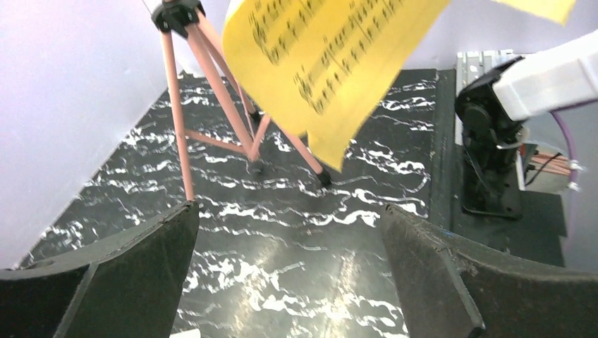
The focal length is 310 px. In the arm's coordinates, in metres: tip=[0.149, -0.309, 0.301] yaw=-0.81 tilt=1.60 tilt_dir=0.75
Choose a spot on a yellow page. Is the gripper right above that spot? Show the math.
Yellow page: pixel (317, 49)
Going straight down, the gripper lands: below the picture
Offset right in the picture ≈ 0.025 m
Offset up in the picture ≈ 0.077 m
Picture right, in the arm's axes = (cos(yaw), sin(yaw)) = (cos(-0.81), sin(-0.81)) = (0.689, -0.724)
Picture up, in the arm's axes = (-sin(yaw), cos(yaw)) = (0.724, 0.689)
Move = offset right · picture right + offset up · picture up = 0.025 · (0.689, -0.724) + 0.077 · (0.724, 0.689) = (0.073, 0.035) m
Goal = tip + move = (0.149, -0.309) + (0.073, 0.035) = (0.222, -0.274) m
Length of the move = √(0.073² + 0.035²) = 0.081 m
Lined up (within 0.02 m)? 0.081 ≥ 0.02, so no
